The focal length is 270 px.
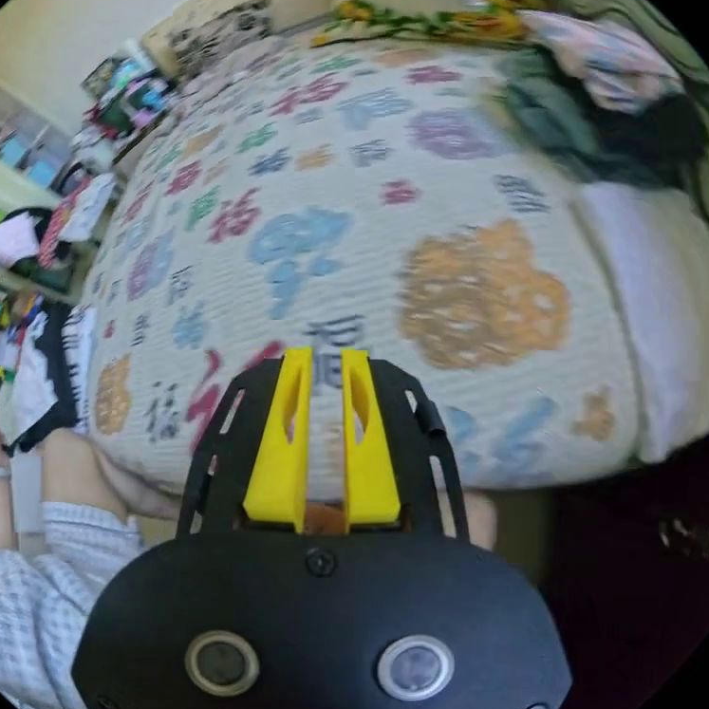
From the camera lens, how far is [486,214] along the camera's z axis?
30.1cm

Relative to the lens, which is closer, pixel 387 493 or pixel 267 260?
pixel 387 493

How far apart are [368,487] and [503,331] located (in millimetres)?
258

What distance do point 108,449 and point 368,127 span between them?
2.779 ft

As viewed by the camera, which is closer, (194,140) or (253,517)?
(253,517)

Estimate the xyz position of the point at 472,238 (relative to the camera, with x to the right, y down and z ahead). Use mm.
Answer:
(147, -140, 299)

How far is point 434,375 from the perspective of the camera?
27.2cm

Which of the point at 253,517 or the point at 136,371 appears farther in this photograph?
the point at 136,371

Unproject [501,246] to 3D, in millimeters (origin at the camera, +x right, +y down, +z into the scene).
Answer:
(180, -129, 286)

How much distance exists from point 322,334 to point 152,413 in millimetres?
338

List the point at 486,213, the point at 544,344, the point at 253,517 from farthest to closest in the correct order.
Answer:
the point at 486,213, the point at 544,344, the point at 253,517

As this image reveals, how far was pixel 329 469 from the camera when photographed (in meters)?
0.276

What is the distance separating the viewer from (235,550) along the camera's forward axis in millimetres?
43

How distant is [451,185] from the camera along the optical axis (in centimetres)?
32.5

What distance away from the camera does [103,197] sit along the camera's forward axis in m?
0.935

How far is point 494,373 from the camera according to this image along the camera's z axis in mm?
256

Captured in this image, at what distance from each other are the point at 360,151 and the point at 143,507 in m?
0.858

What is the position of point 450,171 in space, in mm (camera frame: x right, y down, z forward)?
(149, -267, 332)

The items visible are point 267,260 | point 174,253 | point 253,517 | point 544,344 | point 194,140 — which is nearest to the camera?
point 253,517

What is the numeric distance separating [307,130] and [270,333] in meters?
0.465

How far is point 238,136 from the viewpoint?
1.773 feet

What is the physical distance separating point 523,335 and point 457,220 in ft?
0.540

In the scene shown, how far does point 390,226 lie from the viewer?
33.2cm
